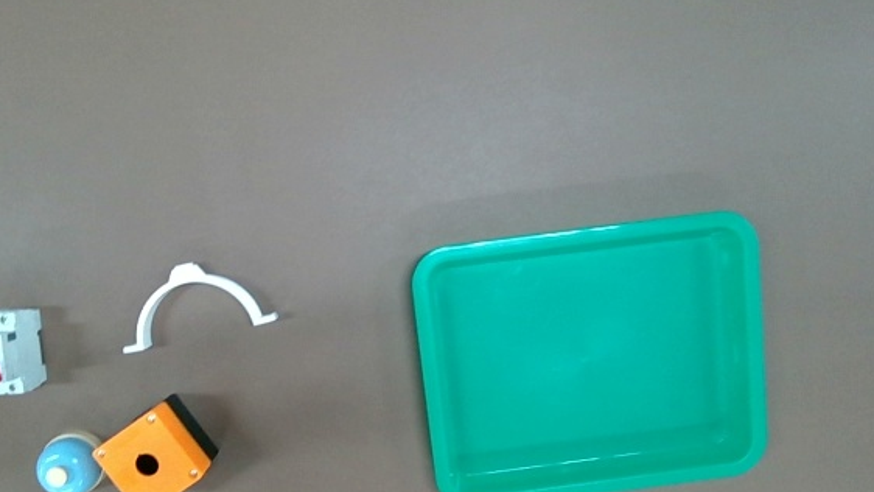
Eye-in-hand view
**Question:** Am I right that the green tray is wider than 20cm?
**Answer:** yes

**Question:** At what distance from the camera does the white curved clip appear?
**Answer:** 57.5cm

**Question:** Next, the distance between the white curved clip at pixel 184,274 and the green tray at pixel 591,355.
**Answer:** 40.8cm

